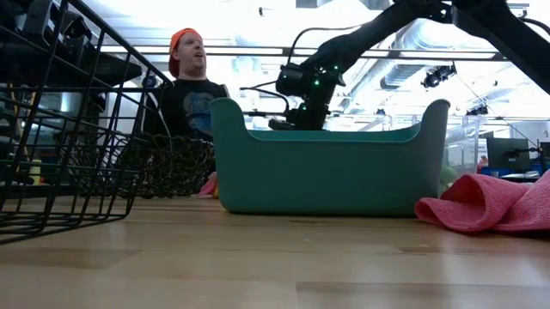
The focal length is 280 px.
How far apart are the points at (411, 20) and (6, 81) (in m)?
0.661
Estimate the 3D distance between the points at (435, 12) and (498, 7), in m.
0.111
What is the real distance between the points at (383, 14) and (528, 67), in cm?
25.0
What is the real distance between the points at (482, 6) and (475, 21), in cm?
2.2
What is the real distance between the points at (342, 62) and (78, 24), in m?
0.459
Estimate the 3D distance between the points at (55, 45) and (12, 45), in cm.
6.8
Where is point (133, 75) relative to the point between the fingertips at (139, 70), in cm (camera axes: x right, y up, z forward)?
-0.6, -0.8, -0.5
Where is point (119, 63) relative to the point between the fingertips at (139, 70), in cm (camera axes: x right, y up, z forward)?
-2.2, 0.5, -1.4
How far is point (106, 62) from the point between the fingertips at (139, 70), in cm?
4.3
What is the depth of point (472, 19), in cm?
45.7
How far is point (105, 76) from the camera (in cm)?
38.6
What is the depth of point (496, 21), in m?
0.441
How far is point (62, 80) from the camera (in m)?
0.379
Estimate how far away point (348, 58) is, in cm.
57.9
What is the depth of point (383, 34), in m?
0.552
